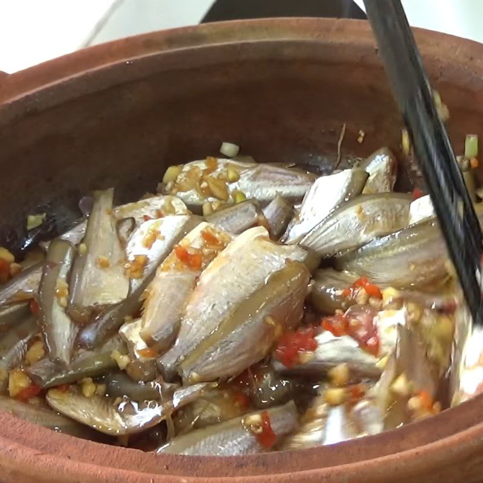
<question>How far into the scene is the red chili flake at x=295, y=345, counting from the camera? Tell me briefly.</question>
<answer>Approximately 363 mm.</answer>
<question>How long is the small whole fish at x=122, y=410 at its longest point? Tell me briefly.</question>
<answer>57 mm.</answer>
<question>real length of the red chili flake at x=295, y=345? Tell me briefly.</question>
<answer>Roughly 17 mm at its longest.</answer>
